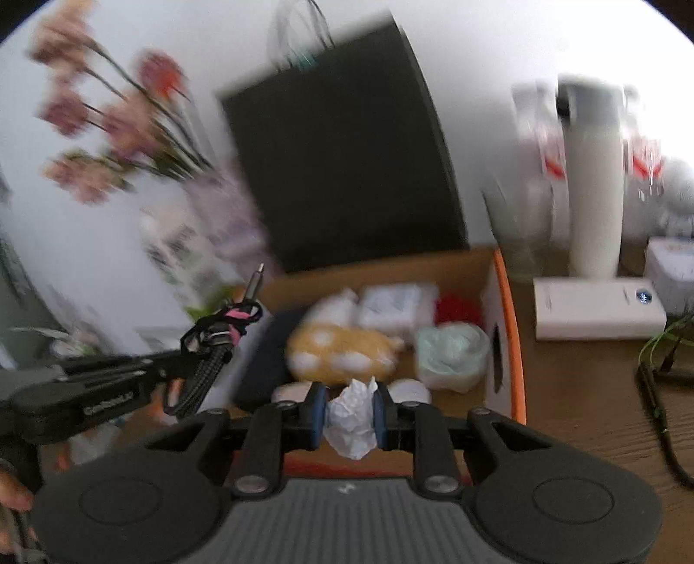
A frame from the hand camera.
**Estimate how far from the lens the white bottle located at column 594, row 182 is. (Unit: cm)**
21.8 cm.

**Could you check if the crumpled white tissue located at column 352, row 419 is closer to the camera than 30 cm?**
Yep.

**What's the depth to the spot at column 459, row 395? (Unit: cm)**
25.9 cm.

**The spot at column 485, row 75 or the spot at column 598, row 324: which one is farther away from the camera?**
The spot at column 485, row 75.

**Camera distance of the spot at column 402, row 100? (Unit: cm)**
26.3 cm.

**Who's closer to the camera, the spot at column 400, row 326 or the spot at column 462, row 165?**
The spot at column 400, row 326.

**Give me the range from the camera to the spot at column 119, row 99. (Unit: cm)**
24.7 cm.

